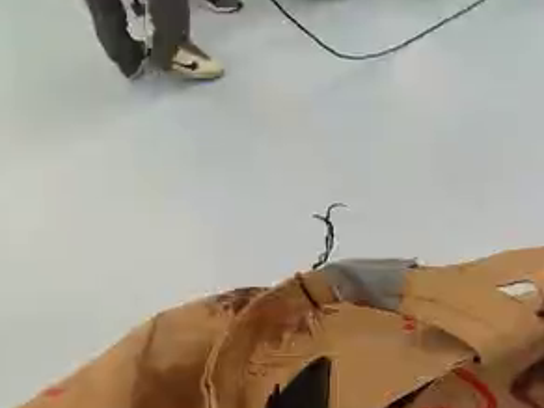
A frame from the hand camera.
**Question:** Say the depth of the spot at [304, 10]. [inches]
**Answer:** roughly 92.6 in

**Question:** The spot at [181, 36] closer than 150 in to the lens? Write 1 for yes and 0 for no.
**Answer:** 1

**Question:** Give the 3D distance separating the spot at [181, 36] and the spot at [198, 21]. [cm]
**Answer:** roughly 51.9 cm

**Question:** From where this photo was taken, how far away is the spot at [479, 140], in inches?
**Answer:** roughly 57.1 in

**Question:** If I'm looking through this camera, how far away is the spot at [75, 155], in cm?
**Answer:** roughly 185.7 cm

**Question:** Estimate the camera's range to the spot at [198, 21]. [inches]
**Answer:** roughly 97.7 in

